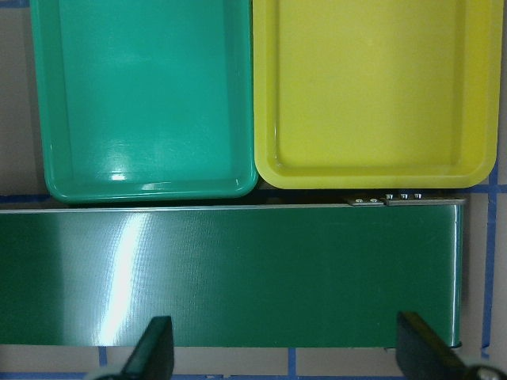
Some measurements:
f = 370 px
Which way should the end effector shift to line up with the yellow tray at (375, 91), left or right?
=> right
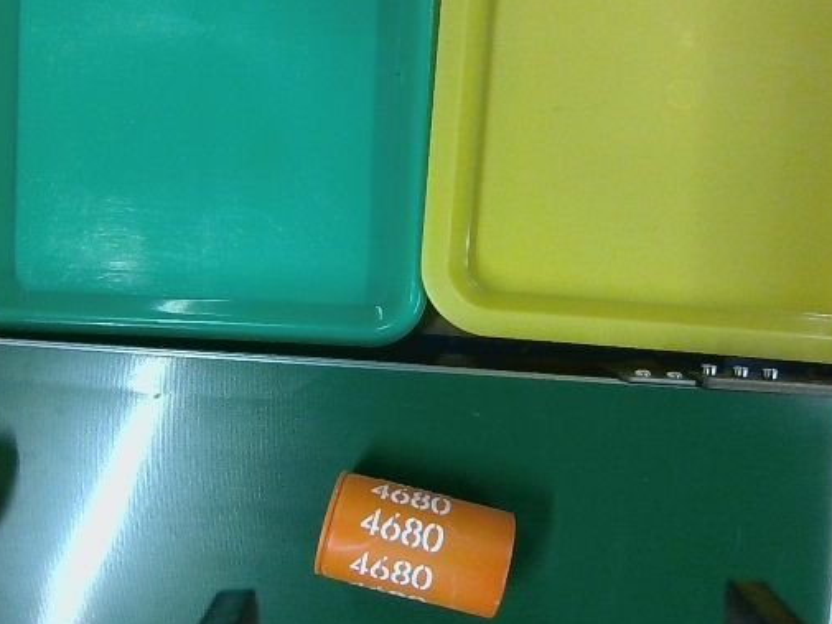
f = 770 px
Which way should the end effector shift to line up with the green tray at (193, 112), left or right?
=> left
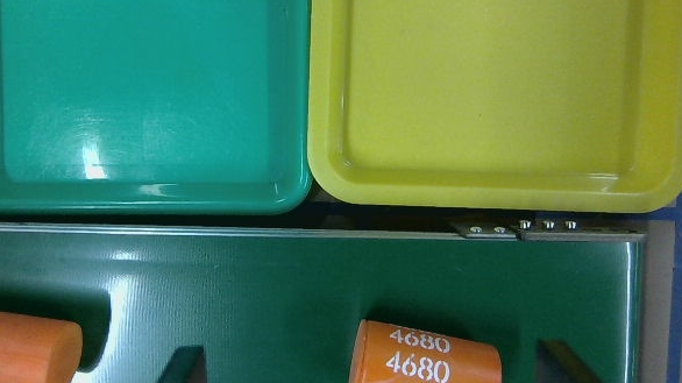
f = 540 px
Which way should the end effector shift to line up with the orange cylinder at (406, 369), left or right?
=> right
